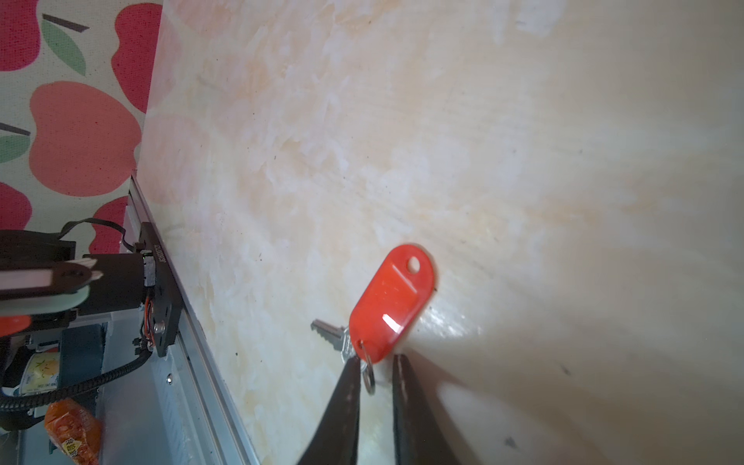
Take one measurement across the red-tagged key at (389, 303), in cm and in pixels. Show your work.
Physical size ≈ 2.2 cm
Endpoints: (366, 288), (413, 318)
Size in the image = √((413 − 366)² + (318 − 288)²) = 56 px
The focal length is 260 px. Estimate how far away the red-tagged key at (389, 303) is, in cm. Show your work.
Distance = focal length × physical size ÷ size in the image = 260 × 2.2 ÷ 56 = 10.2 cm
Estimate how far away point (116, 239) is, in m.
0.54
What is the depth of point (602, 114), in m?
0.07
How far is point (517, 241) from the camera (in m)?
0.08
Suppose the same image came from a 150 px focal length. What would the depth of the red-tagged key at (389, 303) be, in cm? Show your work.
Distance = focal length × physical size ÷ size in the image = 150 × 2.2 ÷ 56 = 5.9 cm
